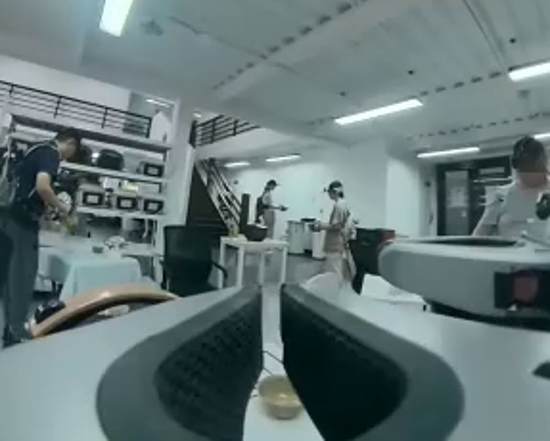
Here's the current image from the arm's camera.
Operator: What is the distance between the camera and the bowl at (275, 395)? Measure in metres. Number only.
Robot: 0.63
Operator: Pick the nearer of pixel (171, 190) and pixel (202, 62).
Robot: pixel (202, 62)
Operator: the depth at pixel (455, 211)? Measure in metres. Number only.
Robot: 4.90
Operator: what's the real distance pixel (202, 62) to the bowl at (275, 395)
Measure in metres. Number only.
Robot: 3.41
Operator: Give the depth of pixel (370, 282) relative to the camera. Measure in metres. Number only.
Robot: 2.01
Operator: Tell me the distance from the viewpoint to pixel (460, 301). Measure in metres. Number only.
Robot: 0.17
